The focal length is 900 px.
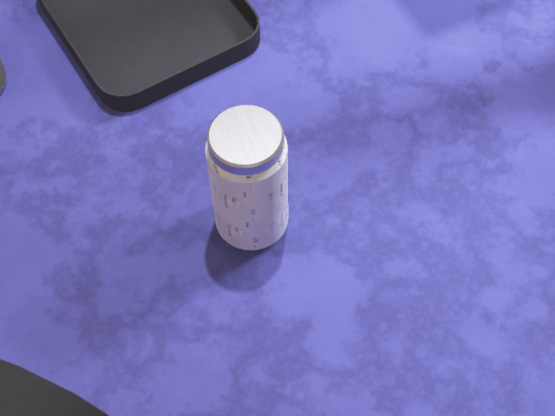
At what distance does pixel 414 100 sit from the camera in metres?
0.915

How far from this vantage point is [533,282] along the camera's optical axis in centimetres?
80.9

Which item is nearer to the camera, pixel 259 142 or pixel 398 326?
pixel 259 142

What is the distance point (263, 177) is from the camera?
28.55 inches

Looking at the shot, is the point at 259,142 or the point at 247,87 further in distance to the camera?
the point at 247,87

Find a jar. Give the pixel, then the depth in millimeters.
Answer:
[248,176], 723 millimeters

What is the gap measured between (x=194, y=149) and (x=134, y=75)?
0.369 ft

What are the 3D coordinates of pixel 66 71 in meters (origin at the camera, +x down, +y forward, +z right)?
(-0.143, 0.941, -0.221)

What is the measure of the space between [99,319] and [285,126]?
0.266m

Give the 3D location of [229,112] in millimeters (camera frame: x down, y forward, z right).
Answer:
(-78, 736, -39)

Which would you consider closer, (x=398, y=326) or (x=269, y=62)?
(x=398, y=326)

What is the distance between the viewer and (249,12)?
3.146 feet

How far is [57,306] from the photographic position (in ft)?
2.637

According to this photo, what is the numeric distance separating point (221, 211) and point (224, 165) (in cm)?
7.5

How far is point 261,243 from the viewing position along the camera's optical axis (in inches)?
32.06

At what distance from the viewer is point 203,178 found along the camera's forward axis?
871 millimetres

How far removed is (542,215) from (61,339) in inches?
17.91

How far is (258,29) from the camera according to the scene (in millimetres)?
938
